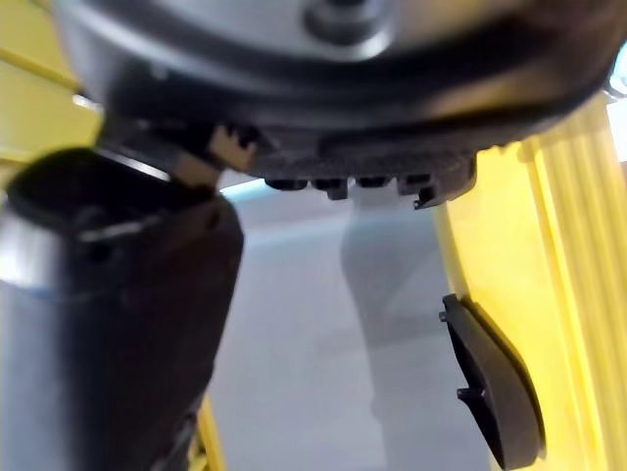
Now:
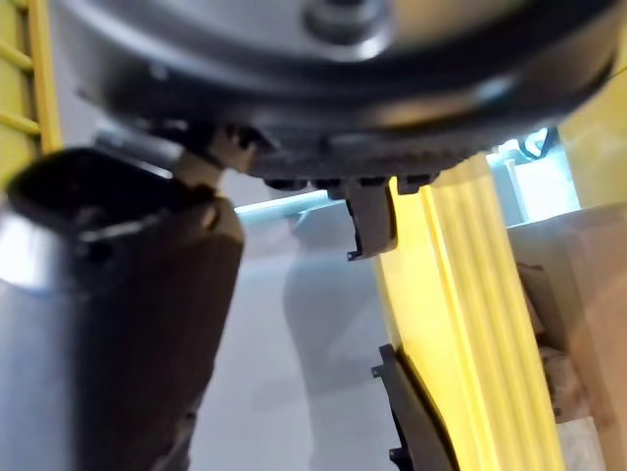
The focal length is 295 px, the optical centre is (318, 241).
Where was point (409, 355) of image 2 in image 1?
[479, 302]
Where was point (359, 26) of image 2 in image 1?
moved
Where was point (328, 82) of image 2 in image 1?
on the gripper
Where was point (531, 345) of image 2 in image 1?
out of view
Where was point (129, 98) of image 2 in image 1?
on the gripper
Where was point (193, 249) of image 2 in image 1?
on the gripper
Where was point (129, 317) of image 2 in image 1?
on the gripper
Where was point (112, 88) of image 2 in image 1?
on the gripper
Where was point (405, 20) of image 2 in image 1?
moved
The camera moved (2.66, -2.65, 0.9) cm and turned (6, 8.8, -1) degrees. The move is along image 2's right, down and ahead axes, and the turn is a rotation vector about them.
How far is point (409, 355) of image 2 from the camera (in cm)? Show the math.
Same point in image 1: (479, 302)
Lens distortion: small
Corrected for the turn = (479, 302) rotated by (-6, -8.8, 1) degrees = (426, 332)
Shift in y = 332 − 355 = -23 px
Pixels from centre = 332 − 241 = 91 px
Depth = (focal length × move down − pixels from centre × move ahead) ÷ shift = (295 × (-2.65) − 91 × 0.9) ÷ (-23) = (-781.75 − 81.9) ÷ (-23) = -863.65 ÷ (-23) = 37.5 cm
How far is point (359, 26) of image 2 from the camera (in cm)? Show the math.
Same point in image 1: it moved, so can't triangulate
Estimated depth ≈ 4.3 cm
